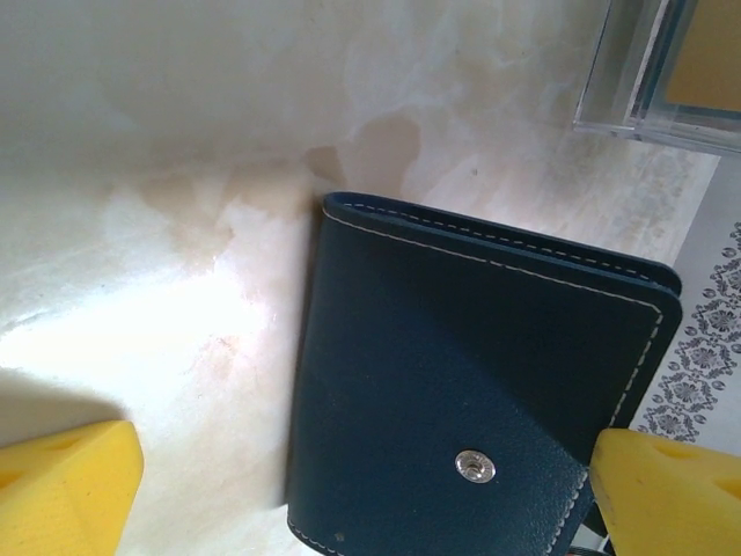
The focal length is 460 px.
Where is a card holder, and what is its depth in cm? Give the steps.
Position in the image: (463, 382)
Edges: (296, 369), (637, 408)
Size in the image = sqrt((637 - 296)^2 + (408 - 369)^2) = 343 px
Real size: about 7.9 cm
Distance = focal length * real size / size in the image = 460 * 7.9 / 343 = 10.6 cm
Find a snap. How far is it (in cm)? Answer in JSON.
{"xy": [475, 466], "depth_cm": 10.8}
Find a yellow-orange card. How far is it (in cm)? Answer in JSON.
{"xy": [704, 58], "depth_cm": 15.8}
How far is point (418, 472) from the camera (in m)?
0.115
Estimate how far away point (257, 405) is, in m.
0.120
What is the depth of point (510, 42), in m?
0.139
